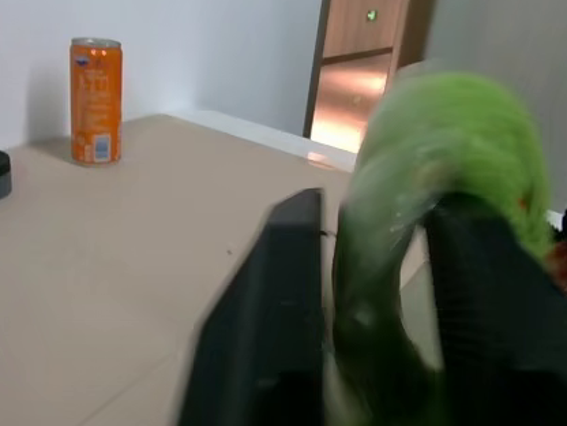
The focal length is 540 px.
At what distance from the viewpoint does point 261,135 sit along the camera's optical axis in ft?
2.626

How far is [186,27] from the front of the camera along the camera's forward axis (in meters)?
0.811

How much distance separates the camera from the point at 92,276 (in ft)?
1.378

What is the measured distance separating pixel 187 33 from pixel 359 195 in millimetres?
797

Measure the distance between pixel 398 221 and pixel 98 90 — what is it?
56.6 centimetres

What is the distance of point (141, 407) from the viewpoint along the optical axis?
311mm

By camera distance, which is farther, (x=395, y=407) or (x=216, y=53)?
(x=216, y=53)

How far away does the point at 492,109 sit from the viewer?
0.090 m

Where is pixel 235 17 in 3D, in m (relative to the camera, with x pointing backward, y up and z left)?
(-0.899, 0.335, 0.081)

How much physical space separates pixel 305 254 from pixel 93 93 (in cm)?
56.8

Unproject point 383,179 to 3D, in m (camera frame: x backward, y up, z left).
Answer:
(-0.082, 0.005, -0.016)

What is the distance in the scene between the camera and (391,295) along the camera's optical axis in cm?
8.2

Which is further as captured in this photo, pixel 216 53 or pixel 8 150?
pixel 216 53

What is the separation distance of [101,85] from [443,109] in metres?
0.557

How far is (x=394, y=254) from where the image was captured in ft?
0.262

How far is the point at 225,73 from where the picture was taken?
93.0 centimetres

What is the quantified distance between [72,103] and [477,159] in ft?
1.925

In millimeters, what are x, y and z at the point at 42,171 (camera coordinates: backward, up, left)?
(-587, 45, 256)

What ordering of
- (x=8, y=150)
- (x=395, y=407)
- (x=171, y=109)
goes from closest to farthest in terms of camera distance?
(x=395, y=407), (x=8, y=150), (x=171, y=109)

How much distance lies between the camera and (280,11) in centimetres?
100.7

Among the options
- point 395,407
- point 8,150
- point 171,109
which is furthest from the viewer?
point 171,109

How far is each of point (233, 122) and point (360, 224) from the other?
2.549ft
